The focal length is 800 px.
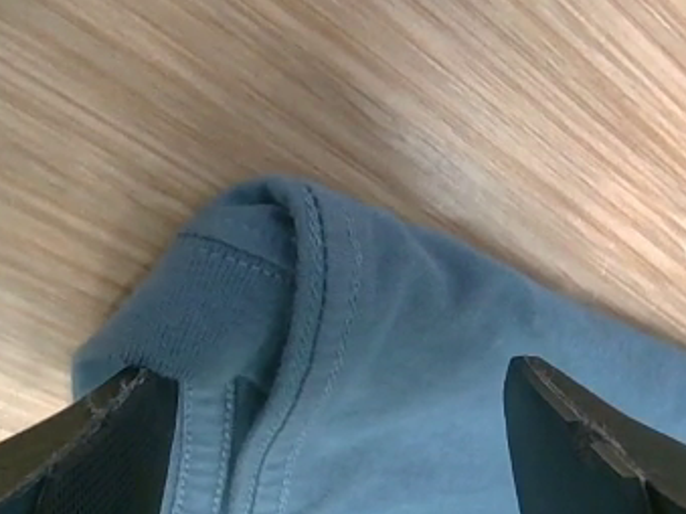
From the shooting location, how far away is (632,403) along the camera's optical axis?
0.588ft

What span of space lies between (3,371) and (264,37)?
79mm

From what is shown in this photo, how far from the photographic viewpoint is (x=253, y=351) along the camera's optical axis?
14.6cm

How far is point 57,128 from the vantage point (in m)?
0.133

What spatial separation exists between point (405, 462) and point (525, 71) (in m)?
0.086

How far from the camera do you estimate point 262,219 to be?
5.53 inches

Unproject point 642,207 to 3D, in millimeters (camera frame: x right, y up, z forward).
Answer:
(63, 10, 166)

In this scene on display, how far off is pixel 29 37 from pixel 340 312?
2.70 inches

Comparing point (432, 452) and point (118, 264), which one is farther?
point (432, 452)

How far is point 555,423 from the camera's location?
114mm

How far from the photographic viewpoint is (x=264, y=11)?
0.434 ft

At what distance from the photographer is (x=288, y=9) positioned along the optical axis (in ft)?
0.437

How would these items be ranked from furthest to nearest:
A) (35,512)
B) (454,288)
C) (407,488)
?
(407,488)
(454,288)
(35,512)

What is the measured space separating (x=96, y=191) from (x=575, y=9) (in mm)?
92

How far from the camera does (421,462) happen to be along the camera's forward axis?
0.176m

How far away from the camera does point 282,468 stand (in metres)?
0.163

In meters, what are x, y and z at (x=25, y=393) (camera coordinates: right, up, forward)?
(-0.061, -0.026, 0.153)

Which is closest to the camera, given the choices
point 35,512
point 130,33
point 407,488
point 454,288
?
point 35,512

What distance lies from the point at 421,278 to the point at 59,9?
0.077 metres

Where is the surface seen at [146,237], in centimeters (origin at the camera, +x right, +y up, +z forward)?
(-3.5, 0.3, 14.5)

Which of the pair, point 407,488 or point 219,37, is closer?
point 219,37

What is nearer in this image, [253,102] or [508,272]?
[253,102]

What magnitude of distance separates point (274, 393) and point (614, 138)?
8.3cm
